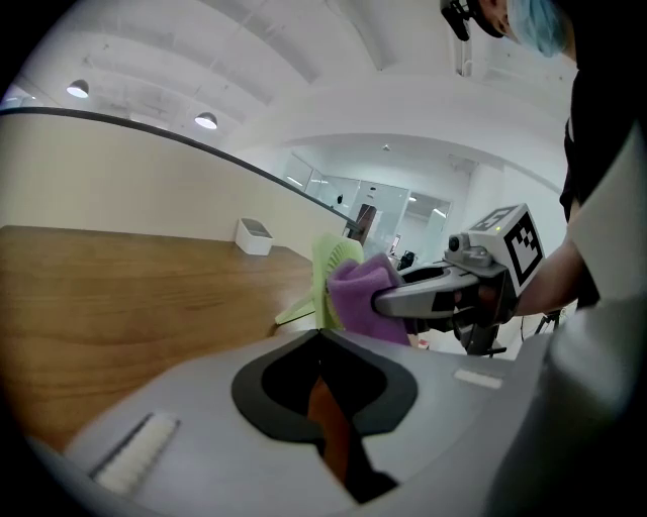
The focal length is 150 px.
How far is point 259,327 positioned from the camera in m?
0.193

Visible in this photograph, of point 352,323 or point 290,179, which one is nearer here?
point 352,323

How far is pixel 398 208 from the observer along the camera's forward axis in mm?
3113

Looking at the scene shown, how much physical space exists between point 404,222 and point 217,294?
153.94 inches

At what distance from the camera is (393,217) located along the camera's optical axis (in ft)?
10.449

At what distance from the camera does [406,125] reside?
1.235 metres

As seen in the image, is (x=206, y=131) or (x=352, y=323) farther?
(x=206, y=131)

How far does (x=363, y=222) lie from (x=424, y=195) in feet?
7.368

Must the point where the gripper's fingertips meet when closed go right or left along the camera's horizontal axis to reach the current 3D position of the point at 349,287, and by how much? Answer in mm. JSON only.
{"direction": "right", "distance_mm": 21}

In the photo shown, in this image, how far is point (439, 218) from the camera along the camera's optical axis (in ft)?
9.110

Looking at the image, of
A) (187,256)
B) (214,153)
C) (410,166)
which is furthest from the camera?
(410,166)

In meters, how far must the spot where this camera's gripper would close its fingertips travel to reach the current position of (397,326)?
0.086

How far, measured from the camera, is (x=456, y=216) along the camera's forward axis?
233.4 centimetres

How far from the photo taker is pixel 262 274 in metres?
0.355

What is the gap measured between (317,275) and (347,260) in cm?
4.8

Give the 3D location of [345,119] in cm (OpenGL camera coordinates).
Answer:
(35.3, 188.1, -165.9)

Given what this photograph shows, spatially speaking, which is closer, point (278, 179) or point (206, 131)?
point (278, 179)

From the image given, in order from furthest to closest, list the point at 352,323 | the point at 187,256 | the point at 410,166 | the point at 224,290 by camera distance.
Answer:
the point at 410,166
the point at 187,256
the point at 224,290
the point at 352,323

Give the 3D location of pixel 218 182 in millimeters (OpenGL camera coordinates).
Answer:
(-300, 221, -379)

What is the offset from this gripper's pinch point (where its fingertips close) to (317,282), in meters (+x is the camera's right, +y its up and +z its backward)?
(-0.010, 0.026, -0.046)

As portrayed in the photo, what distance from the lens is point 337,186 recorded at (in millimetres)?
3935

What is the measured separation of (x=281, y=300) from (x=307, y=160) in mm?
4165

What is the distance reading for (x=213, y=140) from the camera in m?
3.274

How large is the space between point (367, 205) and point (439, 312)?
1.657m

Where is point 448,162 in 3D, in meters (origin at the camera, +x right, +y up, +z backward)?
(2.642, 1.939, -2.266)

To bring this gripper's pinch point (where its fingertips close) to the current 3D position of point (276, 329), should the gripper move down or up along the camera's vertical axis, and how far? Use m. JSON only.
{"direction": "down", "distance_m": 0.053}

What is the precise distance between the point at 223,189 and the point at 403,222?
12.427 feet
